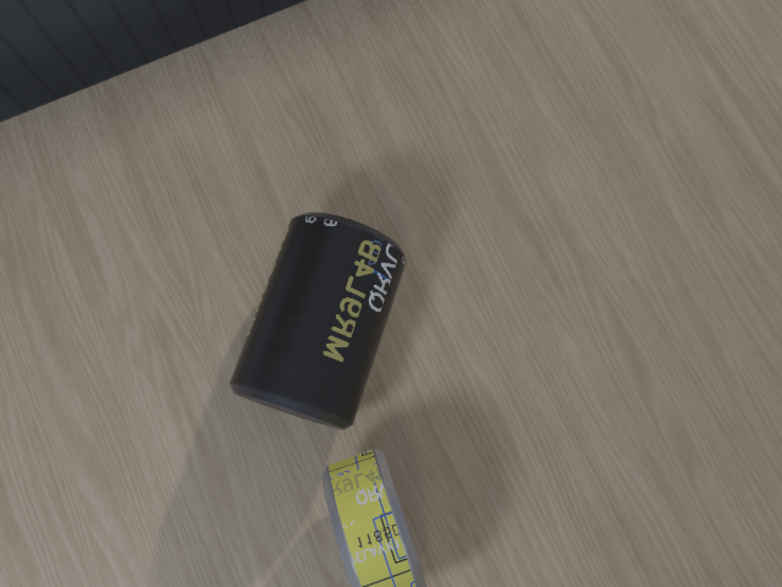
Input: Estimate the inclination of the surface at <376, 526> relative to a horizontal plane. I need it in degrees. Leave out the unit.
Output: 7
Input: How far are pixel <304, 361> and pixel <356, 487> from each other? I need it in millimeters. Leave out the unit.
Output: 70
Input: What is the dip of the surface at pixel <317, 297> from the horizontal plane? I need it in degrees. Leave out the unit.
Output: 1
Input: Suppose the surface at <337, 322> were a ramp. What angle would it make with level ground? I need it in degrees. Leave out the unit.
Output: 23
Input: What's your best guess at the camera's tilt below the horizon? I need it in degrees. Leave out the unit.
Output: 76
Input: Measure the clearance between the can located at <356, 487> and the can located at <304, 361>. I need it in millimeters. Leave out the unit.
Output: 16
